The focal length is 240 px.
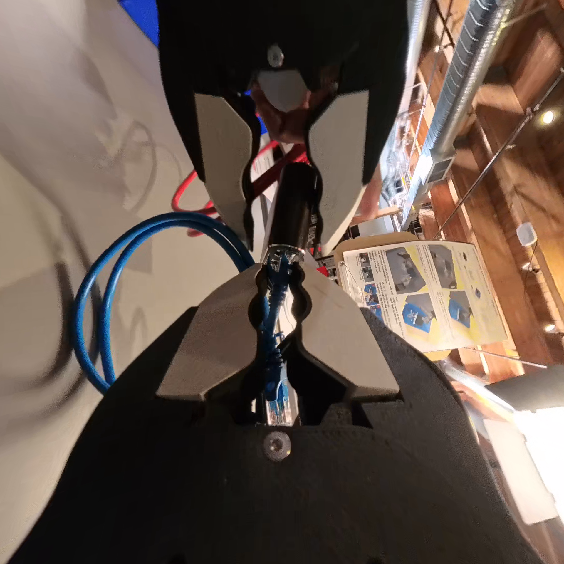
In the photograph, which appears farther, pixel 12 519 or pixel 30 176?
pixel 30 176

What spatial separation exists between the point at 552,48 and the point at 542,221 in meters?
1.73

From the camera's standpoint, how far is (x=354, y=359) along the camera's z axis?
7.3cm

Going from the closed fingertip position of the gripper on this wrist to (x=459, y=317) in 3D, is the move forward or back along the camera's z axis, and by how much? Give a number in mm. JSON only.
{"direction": "forward", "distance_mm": 449}

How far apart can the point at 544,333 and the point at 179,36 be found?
5.13 meters

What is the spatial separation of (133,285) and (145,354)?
16.5cm

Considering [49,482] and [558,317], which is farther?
[558,317]

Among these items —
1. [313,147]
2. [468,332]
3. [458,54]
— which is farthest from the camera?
[458,54]

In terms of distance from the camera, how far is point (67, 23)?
20.7cm

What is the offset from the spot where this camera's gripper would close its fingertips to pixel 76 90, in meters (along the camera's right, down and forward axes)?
(-0.173, -0.153, 0.056)

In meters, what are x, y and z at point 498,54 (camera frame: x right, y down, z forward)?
(2.734, -2.874, 2.986)

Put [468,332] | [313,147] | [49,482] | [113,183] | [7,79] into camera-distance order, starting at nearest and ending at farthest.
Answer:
[313,147] → [49,482] → [7,79] → [113,183] → [468,332]

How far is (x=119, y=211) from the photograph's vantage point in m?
0.21

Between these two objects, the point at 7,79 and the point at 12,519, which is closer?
the point at 12,519

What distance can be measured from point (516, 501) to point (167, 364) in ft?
2.53

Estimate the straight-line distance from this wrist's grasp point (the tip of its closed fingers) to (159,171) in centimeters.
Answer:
22.8

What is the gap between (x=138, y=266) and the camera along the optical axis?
0.22 meters

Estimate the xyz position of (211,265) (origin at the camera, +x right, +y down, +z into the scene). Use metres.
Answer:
(-0.100, -0.024, 0.336)

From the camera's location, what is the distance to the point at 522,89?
113.00 inches

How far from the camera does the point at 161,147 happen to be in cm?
28.9

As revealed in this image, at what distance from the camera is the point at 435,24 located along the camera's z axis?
4.00 metres

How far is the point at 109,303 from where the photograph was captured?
176mm

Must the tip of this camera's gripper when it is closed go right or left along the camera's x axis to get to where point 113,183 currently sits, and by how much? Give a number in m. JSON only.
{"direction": "left", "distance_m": 0.152}

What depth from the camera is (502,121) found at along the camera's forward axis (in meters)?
3.04

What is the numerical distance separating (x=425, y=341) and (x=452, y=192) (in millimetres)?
5458

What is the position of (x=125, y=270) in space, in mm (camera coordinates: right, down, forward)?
(-137, -10, 207)

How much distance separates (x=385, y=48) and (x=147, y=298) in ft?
0.77
